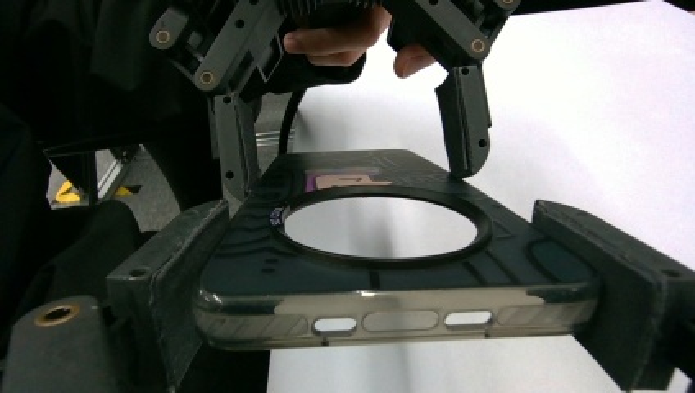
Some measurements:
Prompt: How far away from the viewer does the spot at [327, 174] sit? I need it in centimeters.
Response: 15.7

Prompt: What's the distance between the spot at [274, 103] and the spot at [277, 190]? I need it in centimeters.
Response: 160.6

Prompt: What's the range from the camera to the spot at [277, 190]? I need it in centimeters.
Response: 12.8

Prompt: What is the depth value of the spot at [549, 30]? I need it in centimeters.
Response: 46.5

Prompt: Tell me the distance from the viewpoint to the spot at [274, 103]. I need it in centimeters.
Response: 164.6

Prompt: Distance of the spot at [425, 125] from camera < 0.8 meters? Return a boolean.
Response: true

